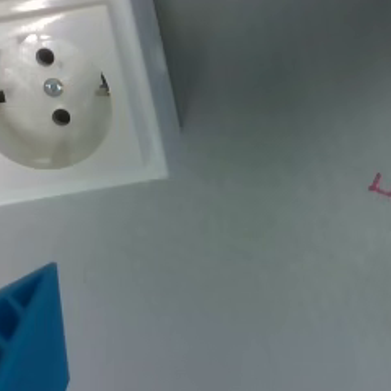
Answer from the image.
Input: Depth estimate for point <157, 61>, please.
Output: Somewhere near 0.307 m.
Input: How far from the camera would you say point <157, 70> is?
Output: 0.304 m or so.
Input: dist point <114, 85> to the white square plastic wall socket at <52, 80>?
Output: Roughly 0.024 m.
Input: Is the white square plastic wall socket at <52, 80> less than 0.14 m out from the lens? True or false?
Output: False
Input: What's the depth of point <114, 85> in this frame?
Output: Maybe 0.284 m.
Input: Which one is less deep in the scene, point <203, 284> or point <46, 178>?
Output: That would be point <46, 178>.
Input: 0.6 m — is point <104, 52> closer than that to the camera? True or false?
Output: True
